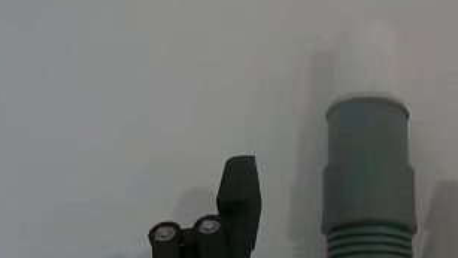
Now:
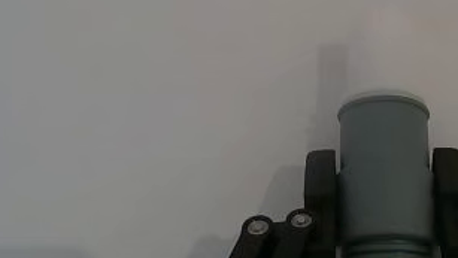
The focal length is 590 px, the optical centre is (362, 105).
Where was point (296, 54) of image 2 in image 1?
[274, 64]
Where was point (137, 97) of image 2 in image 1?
[130, 110]
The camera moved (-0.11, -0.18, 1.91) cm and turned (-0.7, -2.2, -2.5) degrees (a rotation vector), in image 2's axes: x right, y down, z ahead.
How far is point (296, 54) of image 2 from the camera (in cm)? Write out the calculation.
Same point in image 1: (274, 64)
Lens distortion: small
Corrected for the turn = (274, 64) rotated by (0.7, 2.2, 2.5) degrees = (299, 54)
Disparity in x = 299 - 296 = 3 px, too small to triangulate
Depth by eye ≈ 19.3 cm
